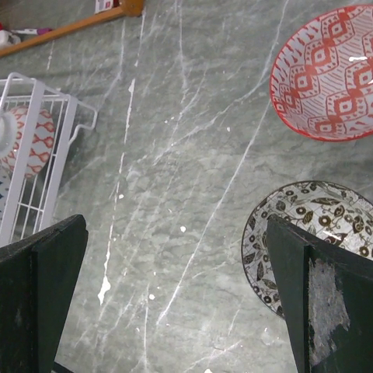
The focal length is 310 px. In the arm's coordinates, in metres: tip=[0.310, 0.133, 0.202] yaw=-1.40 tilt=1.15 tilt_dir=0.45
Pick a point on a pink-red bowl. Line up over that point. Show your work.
Pink-red bowl: pixel (349, 70)
Where the gripper would land: (283, 232)
Gap right in the picture ≈ 0.075 m
Gap up in the picture ≈ 0.152 m
Picture right, in the arm's axes = (cos(yaw), sin(yaw)) = (cos(-1.40), sin(-1.40)) = (0.170, -0.985)
Picture up, in the arm's axes = (-sin(yaw), cos(yaw)) = (0.985, 0.170)
Move = gap right × picture right + gap up × picture up = 0.075 × (0.170, -0.985) + 0.152 × (0.985, 0.170) = (0.162, -0.048) m
New position = tip + move = (0.310, 0.133) + (0.162, -0.048) = (0.472, 0.085) m
Length of the move = √(0.162² + (-0.048)²) = 0.169 m
Lined up before the move (within 0.02 m)? 0.169 ≥ 0.02, so no
